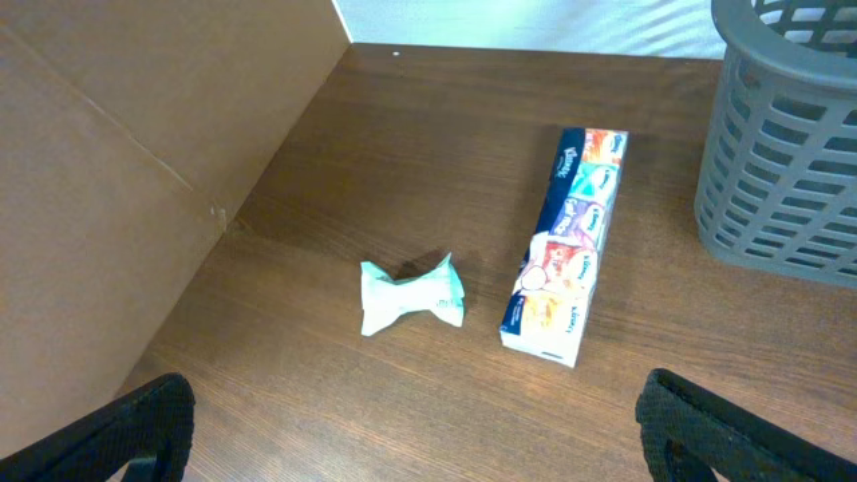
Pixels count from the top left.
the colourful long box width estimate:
2.6 in.
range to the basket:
12.7 in.
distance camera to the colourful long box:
16.0 in.
